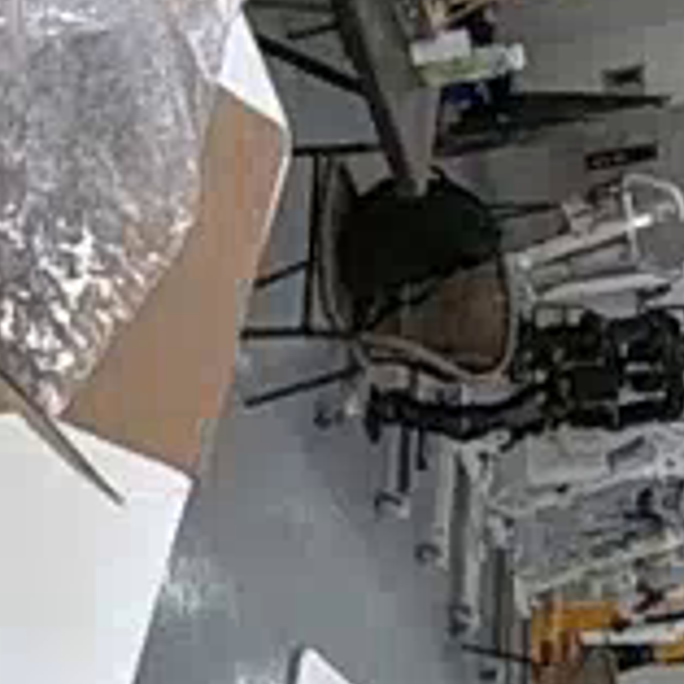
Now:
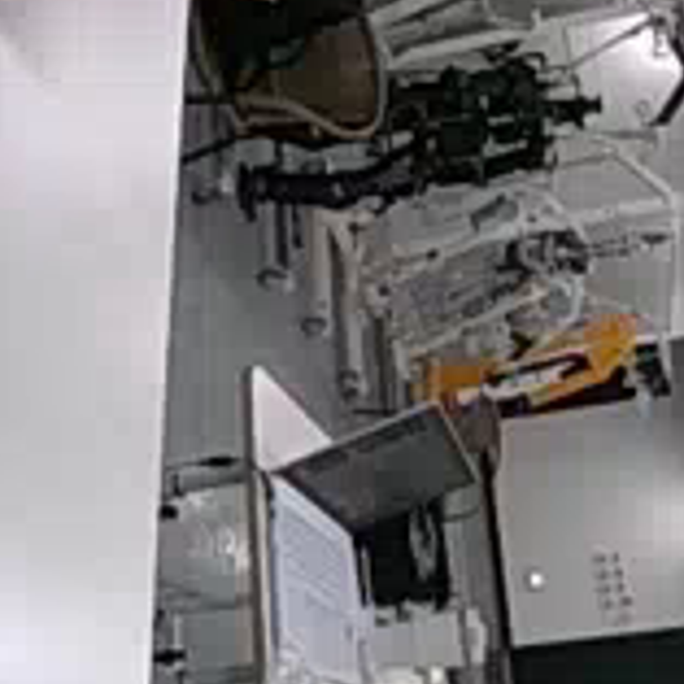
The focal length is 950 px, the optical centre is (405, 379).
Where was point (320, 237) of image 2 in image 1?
[445, 464]
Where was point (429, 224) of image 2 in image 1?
[564, 456]
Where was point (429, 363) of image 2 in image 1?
[550, 600]
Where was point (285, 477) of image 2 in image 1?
out of view
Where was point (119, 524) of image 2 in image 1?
out of view
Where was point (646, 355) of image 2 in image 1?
out of view
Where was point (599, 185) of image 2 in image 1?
out of view
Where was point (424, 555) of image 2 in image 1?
out of view
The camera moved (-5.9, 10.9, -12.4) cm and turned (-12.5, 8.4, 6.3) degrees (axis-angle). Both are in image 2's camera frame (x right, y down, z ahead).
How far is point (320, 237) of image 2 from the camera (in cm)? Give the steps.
In image 1: (445, 464)
Lens distortion: small
Corrected for the turn = (445, 464) rotated by (12.5, -8.4, -6.3) degrees = (303, 259)
Shift in y = 259 - 237 = 22 px
Pixels from centre = 259 - 379 = -120 px
Depth = (focal length × move down - pixels from centre × move ahead) / shift = (950 × 10.9 - (-120) × (-12.4)) / 22 = (10355 - 1488) / 22 = 8867 / 22 = 403.0 cm
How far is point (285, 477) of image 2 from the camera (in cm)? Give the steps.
In image 1: out of view, so can't triangulate
Depth ≈ 123.1 cm
